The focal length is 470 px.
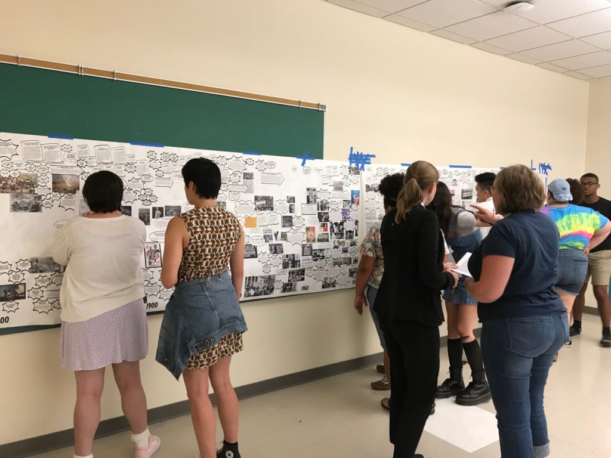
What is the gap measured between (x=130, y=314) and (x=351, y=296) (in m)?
1.96

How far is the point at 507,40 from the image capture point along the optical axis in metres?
4.38

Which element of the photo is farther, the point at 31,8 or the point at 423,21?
the point at 423,21

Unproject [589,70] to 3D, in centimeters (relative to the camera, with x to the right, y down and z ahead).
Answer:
(331, -185, 542)

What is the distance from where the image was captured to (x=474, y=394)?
327 centimetres

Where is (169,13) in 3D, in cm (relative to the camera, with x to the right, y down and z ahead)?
(-82, -130, 281)

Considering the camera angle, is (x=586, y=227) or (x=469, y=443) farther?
(x=586, y=227)

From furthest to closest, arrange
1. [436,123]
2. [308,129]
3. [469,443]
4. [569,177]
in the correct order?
[569,177] > [436,123] > [308,129] > [469,443]

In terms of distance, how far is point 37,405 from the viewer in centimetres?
255

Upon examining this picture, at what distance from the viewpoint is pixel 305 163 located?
11.3 ft

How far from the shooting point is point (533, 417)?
2123mm

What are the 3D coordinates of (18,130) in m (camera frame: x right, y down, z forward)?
(-1.49, -0.51, 2.42)

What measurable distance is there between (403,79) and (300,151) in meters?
1.30

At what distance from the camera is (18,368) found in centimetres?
250

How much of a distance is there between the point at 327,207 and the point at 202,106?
3.94 feet

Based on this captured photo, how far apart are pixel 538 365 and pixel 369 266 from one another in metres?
1.30

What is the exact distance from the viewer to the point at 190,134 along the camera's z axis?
9.66ft

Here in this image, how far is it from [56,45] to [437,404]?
10.7 ft

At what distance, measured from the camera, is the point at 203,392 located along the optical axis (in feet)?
7.24

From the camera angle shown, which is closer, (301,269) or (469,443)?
(469,443)

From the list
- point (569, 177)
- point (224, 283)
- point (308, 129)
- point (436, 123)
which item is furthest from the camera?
point (569, 177)

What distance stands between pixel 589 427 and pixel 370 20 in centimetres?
332

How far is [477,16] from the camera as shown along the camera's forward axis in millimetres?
3795
